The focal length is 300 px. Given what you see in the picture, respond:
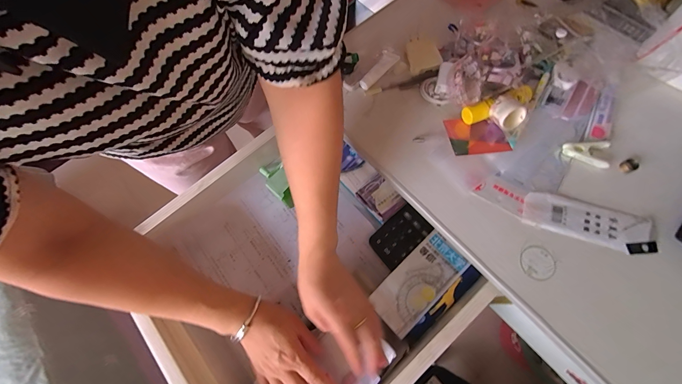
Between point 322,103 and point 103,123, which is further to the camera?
point 322,103

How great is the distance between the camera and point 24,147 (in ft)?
0.650

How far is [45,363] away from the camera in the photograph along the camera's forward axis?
70.7 cm

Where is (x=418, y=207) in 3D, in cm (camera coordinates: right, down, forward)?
(10.5, 2.0, 40.6)

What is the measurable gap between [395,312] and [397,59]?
38.8 cm

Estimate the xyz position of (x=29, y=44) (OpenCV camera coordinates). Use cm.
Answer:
(-15.1, -7.2, 14.6)

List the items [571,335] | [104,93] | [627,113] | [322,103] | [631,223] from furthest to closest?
[627,113] > [631,223] > [571,335] > [322,103] > [104,93]

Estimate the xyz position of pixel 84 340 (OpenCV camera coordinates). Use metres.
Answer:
(-0.681, 0.393, 0.801)

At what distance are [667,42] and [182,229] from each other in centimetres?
73.2

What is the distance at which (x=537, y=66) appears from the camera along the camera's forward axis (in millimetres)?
447

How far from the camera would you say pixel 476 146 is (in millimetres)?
407

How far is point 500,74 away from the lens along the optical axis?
0.396 m

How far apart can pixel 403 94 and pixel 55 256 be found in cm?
45.3

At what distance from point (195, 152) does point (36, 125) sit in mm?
387

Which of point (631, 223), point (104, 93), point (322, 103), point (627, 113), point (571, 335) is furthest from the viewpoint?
point (627, 113)

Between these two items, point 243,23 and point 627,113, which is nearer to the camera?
point 243,23

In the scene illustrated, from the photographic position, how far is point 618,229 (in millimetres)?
368

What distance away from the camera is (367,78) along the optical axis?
1.514 feet

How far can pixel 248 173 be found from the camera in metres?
0.559

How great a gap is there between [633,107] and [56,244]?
739 millimetres

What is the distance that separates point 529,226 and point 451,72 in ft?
0.746

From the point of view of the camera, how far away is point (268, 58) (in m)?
0.249

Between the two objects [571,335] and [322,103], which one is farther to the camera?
[571,335]
